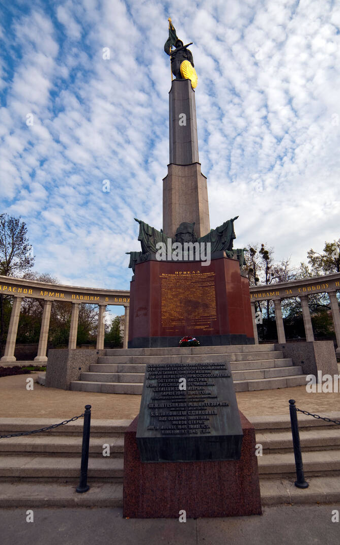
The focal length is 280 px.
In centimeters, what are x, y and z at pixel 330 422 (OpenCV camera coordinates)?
(330, 309, 565)

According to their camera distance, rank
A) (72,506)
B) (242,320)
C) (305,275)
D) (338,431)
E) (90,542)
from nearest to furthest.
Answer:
(90,542) < (72,506) < (338,431) < (242,320) < (305,275)

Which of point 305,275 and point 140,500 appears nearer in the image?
point 140,500

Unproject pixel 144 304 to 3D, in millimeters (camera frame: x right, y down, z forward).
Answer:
(-1222, 1612, 14109)

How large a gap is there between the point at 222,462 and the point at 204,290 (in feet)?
34.7

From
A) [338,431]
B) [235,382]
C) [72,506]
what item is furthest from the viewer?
[235,382]

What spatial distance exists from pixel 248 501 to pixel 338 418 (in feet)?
10.2

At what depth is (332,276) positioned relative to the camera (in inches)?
1187

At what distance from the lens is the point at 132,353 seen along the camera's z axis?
1309 centimetres

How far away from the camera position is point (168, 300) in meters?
14.3

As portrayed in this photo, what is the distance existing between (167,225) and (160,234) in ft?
8.32

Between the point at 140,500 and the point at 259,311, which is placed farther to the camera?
the point at 259,311

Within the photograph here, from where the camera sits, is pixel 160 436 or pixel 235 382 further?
pixel 235 382

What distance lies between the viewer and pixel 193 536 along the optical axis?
3.40 m

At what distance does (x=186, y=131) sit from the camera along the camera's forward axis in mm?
20839

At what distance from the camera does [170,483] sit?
3.91 metres

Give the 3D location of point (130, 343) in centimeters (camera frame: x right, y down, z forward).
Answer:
(-200, 367, 1469)

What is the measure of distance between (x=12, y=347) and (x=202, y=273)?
77.6 feet

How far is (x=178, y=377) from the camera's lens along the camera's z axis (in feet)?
16.5

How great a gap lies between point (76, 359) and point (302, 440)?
958cm

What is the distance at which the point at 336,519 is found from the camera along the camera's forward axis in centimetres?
355

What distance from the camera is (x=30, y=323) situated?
39937 mm

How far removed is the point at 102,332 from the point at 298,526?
3234cm
